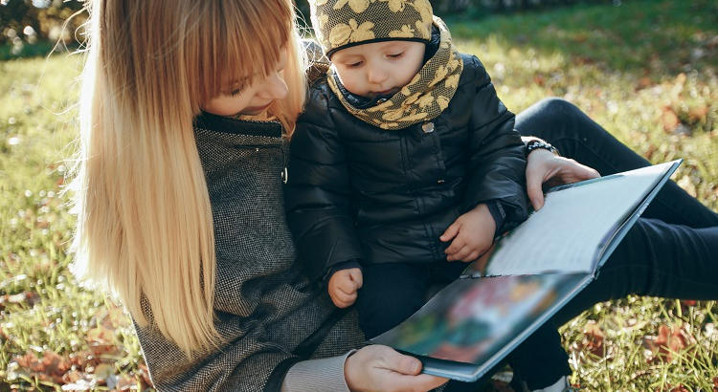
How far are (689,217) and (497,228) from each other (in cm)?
78

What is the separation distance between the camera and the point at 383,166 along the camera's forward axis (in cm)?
175

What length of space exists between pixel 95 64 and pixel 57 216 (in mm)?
2029

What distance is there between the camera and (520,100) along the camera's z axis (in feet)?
13.4

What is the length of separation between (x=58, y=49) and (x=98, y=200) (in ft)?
26.3

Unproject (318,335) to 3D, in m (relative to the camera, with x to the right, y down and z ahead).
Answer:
(-0.11, 0.37, 1.67)

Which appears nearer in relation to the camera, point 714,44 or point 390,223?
point 390,223

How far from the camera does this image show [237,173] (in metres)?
1.64

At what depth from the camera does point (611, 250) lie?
1284mm

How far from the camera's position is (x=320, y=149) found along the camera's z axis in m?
1.74

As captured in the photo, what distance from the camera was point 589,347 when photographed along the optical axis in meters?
2.01

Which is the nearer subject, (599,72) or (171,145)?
(171,145)

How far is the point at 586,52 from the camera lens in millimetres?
5516

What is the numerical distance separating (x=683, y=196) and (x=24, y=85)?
613 centimetres

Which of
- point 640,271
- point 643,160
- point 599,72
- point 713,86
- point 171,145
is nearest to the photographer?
point 171,145

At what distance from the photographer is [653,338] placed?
2.00 m

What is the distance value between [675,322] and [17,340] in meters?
2.22

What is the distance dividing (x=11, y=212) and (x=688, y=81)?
13.6 feet

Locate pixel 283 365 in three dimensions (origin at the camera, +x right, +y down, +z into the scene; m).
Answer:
(-0.18, 0.40, 1.50)

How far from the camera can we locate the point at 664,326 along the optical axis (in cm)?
199

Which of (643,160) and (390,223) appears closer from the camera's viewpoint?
(390,223)

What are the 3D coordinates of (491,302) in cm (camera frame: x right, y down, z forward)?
(28, 22, 132)

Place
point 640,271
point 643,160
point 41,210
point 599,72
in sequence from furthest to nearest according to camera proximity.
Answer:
point 599,72 > point 41,210 > point 643,160 > point 640,271
